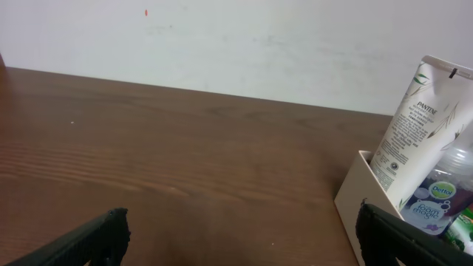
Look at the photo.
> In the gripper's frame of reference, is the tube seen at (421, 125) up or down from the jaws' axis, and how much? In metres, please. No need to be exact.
0.02 down
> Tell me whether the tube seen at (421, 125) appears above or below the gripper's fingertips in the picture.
above
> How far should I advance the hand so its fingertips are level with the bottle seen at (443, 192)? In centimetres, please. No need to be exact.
14
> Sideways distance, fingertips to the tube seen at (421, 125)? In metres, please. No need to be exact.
0.17 right
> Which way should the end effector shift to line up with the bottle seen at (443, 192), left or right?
right
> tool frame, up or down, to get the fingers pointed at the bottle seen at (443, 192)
down
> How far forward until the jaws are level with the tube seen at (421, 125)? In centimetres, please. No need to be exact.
14
